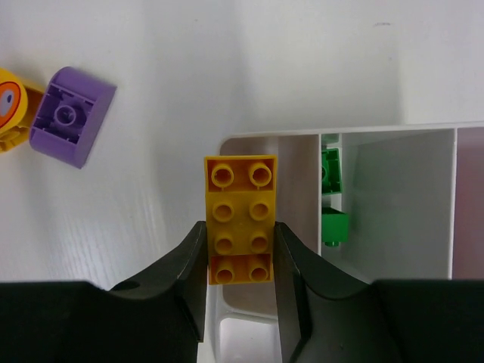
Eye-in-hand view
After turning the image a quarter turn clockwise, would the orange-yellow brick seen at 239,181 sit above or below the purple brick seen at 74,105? below
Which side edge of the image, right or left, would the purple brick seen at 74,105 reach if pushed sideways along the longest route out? right
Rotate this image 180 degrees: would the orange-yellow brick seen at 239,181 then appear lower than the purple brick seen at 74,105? no
